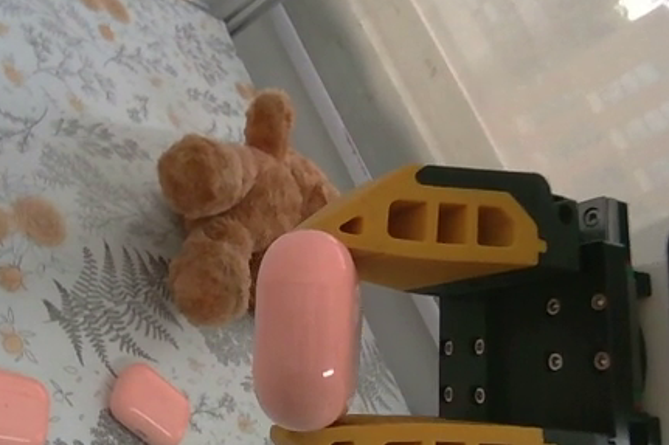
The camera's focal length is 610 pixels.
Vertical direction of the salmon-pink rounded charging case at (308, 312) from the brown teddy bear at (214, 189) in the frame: down
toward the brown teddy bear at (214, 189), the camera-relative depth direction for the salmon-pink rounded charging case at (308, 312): farther
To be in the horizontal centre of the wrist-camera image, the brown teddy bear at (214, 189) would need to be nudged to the right.
